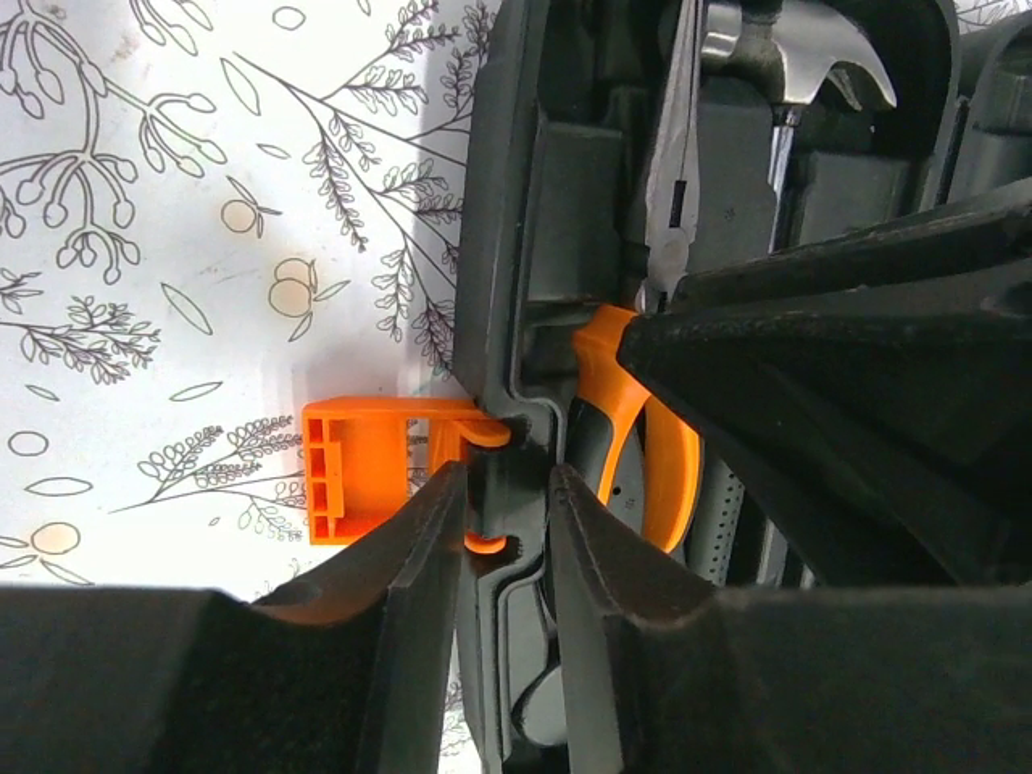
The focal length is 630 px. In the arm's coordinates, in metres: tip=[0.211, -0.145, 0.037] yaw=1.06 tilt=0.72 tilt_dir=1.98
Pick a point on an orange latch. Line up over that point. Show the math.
Orange latch: at (347, 466)
Where the gripper would land: (503, 473)
Gap right in the image ≈ -0.031 m
Gap up in the image ≈ -0.002 m
Image right, in the arm's axes = (cos(yaw), sin(yaw)) = (cos(1.06), sin(1.06)) = (0.489, 0.872)
Image up, in the arm's axes = (-sin(yaw), cos(yaw)) = (-0.872, 0.489)
Move = gap right · image right + gap up · image up = -0.031 · (0.489, 0.872) + (-0.002) · (-0.872, 0.489) = (-0.013, -0.028) m
Target = tip + move = (0.211, -0.145) + (-0.013, -0.028) = (0.198, -0.173) m
Distance to move = √((-0.013)² + (-0.028)²) = 0.031 m
Already lined up (within 0.02 m)? 0.031 ≥ 0.02, so no
